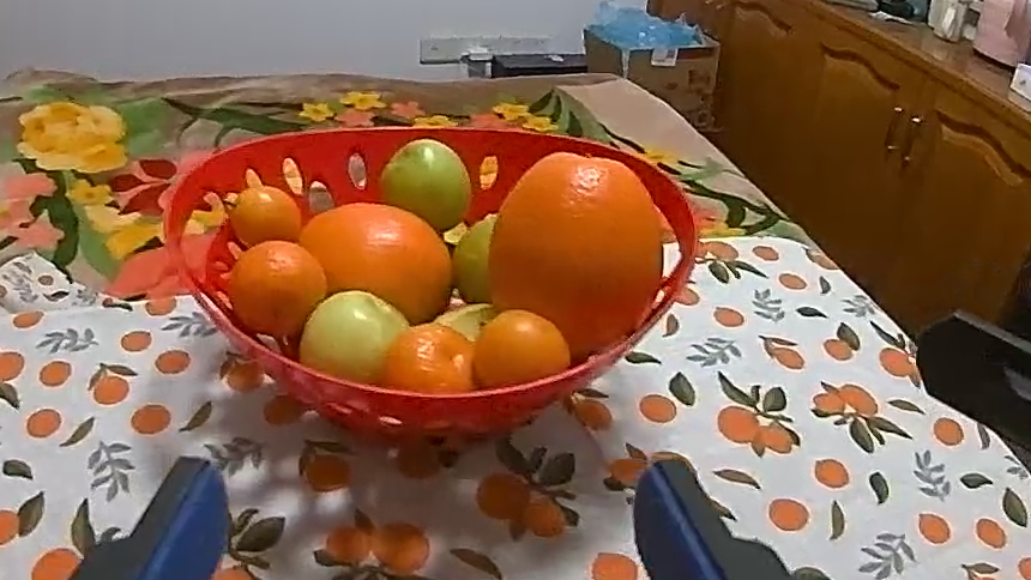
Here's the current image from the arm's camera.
### Suppose the apple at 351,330 stays put and the large orange at 577,237 gets nudged toward it. Seen from the camera, does the large orange at 577,237 slide right or left?
Left

### When the large orange at 577,237 is pulled away from the apple, which side of the large orange at 577,237 goes last, left or right?
Left

### Suppose the picture is rotated 270 degrees clockwise. Is the red basket at 331,168 then in the top or bottom half?
Bottom

